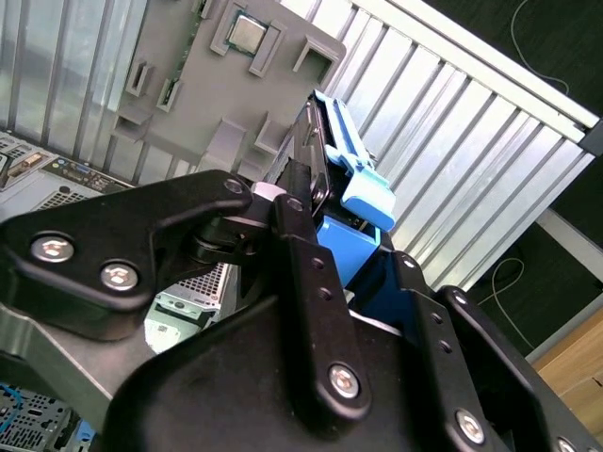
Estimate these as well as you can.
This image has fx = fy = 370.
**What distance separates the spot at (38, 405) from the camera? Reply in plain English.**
From where the picture was taken, the spot at (38, 405) is about 59.1 cm away.

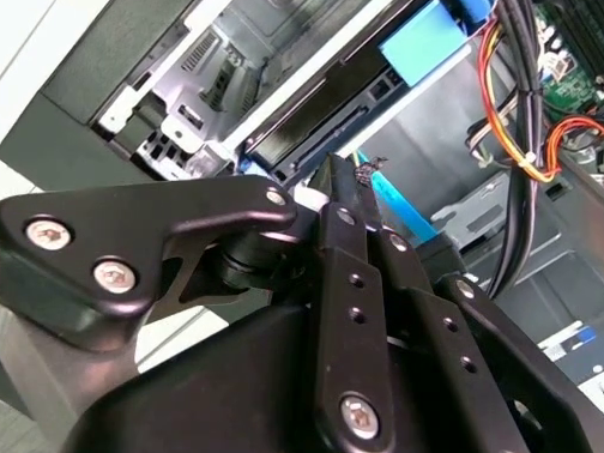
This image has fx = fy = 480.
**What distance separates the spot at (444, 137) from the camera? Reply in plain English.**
From where the picture was taken, the spot at (444, 137) is about 36.2 cm away.

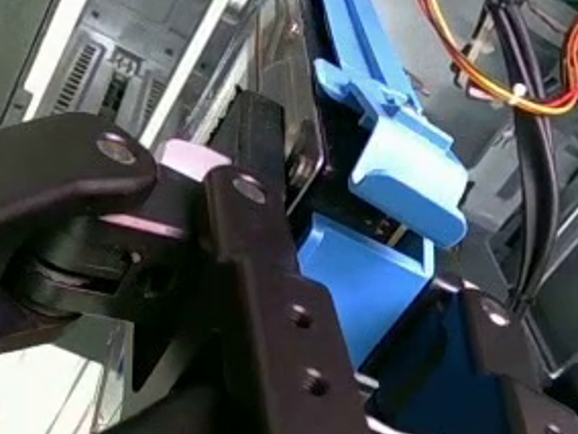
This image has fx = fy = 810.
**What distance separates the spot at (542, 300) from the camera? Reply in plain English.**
From where the picture was taken, the spot at (542, 300) is about 35.7 cm away.

